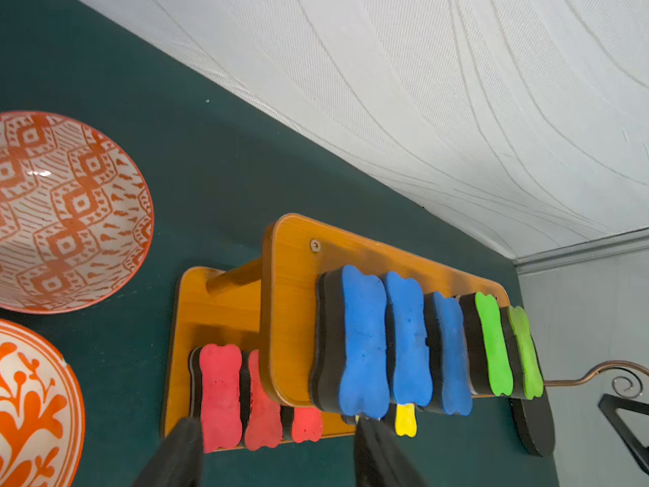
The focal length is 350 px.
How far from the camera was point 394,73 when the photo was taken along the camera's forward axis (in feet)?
1.269

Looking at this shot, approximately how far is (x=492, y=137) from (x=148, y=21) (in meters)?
0.430

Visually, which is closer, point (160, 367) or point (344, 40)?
point (160, 367)

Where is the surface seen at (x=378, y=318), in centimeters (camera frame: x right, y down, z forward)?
(2.8, 3.8, 19.2)

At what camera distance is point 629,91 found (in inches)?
16.82

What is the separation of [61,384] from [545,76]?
1.648ft

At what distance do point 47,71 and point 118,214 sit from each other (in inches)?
5.07

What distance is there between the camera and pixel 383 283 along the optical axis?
8.27 inches

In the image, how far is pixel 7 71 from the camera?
0.228m

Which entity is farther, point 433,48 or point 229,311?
point 433,48

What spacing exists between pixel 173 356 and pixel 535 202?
626 millimetres

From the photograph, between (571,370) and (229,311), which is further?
(571,370)

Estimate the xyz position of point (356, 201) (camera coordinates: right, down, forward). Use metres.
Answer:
(0.041, -0.055, 0.489)

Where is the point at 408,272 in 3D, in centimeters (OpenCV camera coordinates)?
(5.9, 2.0, 26.2)

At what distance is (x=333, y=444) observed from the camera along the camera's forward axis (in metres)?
0.352

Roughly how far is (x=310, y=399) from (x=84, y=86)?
11.40 inches

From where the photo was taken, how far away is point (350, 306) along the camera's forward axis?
0.182m

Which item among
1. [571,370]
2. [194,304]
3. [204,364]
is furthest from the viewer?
[571,370]

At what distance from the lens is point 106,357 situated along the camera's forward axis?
0.754 feet

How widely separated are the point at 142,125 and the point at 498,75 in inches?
14.61

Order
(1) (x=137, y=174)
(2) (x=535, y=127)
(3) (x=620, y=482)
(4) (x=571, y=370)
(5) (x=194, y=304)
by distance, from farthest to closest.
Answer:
(4) (x=571, y=370) → (3) (x=620, y=482) → (2) (x=535, y=127) → (5) (x=194, y=304) → (1) (x=137, y=174)

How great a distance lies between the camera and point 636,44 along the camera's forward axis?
1.230 feet

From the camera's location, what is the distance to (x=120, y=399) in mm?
230
